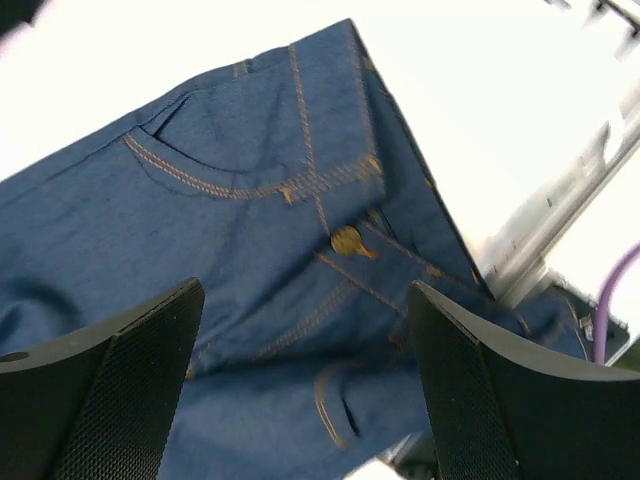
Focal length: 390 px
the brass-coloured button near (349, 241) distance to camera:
281 mm
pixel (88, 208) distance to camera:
295 mm
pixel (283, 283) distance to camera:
289 mm
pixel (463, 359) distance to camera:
93 mm
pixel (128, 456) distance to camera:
94 mm
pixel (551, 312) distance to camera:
280 mm
